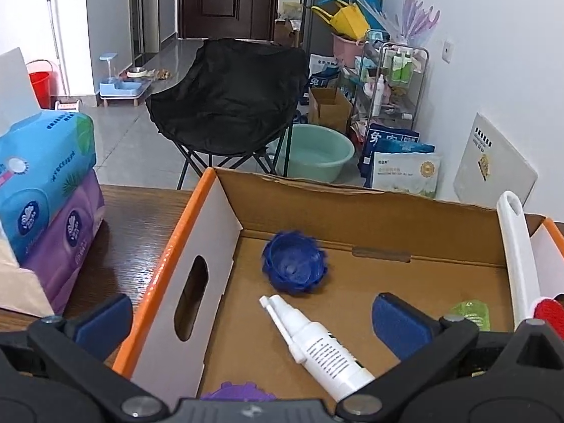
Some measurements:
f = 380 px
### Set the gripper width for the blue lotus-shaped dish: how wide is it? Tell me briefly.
About 52 mm, judging by the image.

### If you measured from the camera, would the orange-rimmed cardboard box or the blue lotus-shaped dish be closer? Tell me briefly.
Going with the orange-rimmed cardboard box.

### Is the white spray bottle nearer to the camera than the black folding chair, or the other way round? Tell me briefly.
I'd say the white spray bottle.

